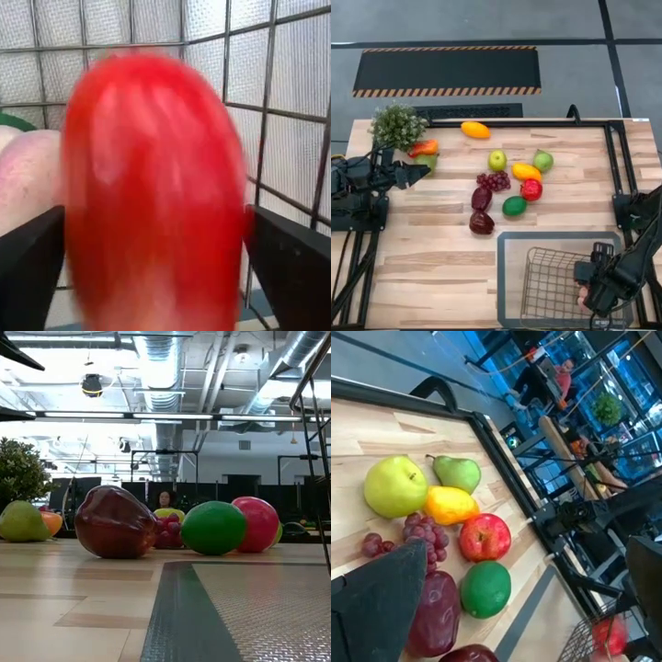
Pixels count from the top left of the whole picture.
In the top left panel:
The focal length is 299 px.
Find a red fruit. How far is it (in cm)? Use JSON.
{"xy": [147, 184], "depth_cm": 8.4}
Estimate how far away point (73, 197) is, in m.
0.093
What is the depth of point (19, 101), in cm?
16.1
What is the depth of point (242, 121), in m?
0.169
